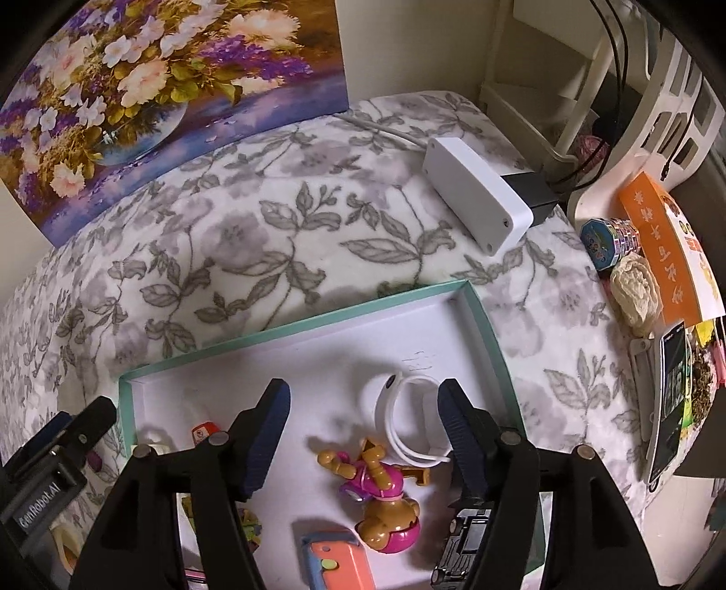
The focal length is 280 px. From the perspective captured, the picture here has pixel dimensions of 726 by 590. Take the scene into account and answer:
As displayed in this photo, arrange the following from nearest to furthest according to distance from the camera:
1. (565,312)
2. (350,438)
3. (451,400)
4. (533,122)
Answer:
(451,400)
(350,438)
(565,312)
(533,122)

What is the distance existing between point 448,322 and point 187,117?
37.4cm

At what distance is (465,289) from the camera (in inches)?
7.15

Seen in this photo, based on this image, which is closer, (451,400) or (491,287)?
(451,400)

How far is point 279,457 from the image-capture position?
0.169 metres

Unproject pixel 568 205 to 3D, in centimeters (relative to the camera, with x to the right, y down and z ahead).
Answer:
(23.0, -11.8, 23.1)

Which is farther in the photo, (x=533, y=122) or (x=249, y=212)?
(x=533, y=122)

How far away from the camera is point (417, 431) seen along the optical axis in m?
0.172

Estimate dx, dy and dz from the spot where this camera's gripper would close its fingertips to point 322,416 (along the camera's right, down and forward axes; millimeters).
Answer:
(-28, 34, 49)

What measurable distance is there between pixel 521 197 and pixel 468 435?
204 millimetres

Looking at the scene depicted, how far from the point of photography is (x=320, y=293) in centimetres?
21.1

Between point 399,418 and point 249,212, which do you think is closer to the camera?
point 399,418

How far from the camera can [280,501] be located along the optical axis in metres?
0.158

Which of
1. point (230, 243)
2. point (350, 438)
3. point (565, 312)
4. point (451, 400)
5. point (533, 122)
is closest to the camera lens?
point (451, 400)

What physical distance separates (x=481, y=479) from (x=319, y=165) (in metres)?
0.287

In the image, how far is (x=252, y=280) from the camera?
217mm

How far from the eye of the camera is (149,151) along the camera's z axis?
24.3cm

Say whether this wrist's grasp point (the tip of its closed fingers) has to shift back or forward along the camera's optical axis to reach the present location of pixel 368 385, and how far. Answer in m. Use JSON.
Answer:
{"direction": "forward", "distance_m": 0.055}

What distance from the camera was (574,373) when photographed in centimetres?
17.9

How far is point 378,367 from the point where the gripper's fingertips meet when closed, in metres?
0.060

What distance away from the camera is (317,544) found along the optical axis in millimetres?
129

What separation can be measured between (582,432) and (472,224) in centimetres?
20.4

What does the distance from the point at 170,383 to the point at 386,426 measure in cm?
17.9

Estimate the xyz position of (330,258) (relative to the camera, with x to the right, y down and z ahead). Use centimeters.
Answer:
(-2.5, -4.3, 22.0)

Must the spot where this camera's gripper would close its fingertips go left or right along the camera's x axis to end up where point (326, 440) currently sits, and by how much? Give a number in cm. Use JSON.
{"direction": "left", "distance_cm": 2.4}

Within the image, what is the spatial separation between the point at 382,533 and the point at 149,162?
46.6 centimetres

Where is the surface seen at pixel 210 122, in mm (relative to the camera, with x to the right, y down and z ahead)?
(-189, -236, 250)
